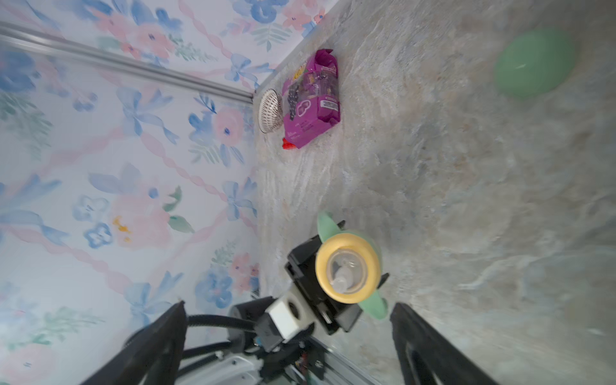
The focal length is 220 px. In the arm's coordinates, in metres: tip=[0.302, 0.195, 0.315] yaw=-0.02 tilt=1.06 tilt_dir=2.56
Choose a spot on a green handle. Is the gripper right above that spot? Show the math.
Green handle: pixel (375, 305)
Going straight down, the gripper lands at: (503, 242)
Error right in the picture: about -0.059 m
Error up in the picture: about -0.053 m
Picture right, in the arm's axes = (cos(yaw), sin(yaw)) = (cos(-0.02), sin(-0.02)) = (1.000, -0.020)
Picture up, in the arm's axes = (-sin(yaw), cos(yaw)) = (0.020, 1.000)
Move = error right * picture right + error up * picture up = -0.059 * (1.000, -0.020) + (-0.053) * (0.020, 1.000) = (-0.060, -0.052) m
New position = tip + move = (0.302, 0.195) + (-0.060, -0.052) = (0.242, 0.143) m
Distance to move = sqrt((-0.060)^2 + (-0.052)^2) = 0.079 m
Lined up (within 0.02 m)? 0.079 >= 0.02, so no
